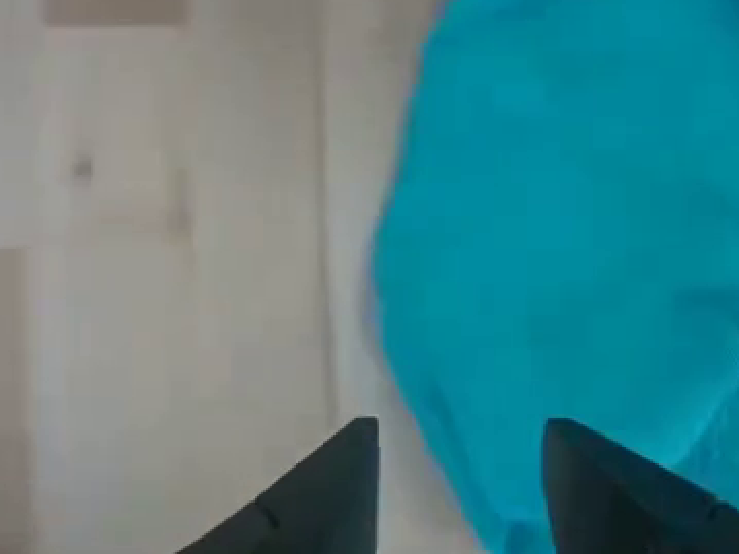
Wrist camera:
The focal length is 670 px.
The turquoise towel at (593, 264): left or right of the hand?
Right

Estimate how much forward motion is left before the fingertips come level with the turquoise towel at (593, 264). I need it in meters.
0.121 m

